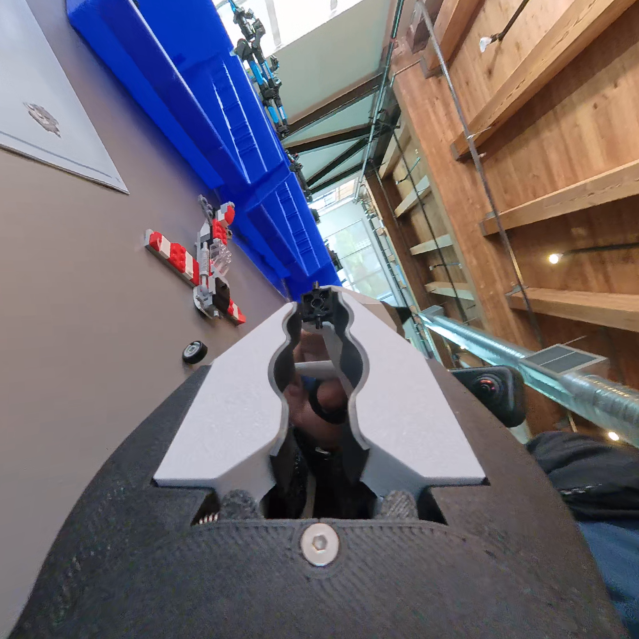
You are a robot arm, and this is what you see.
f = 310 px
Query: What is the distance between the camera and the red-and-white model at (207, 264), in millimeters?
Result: Somewhere near 250 millimeters.
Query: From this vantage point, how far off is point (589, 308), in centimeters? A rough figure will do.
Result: Maybe 333 centimeters.
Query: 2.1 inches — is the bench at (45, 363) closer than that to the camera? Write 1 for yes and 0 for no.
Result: 0
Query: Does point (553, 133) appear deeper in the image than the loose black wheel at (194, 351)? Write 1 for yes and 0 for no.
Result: 1
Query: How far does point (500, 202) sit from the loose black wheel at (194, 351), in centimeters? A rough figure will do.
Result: Best guess: 544 centimeters.
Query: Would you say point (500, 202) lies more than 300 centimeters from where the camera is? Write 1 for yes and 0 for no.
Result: 1
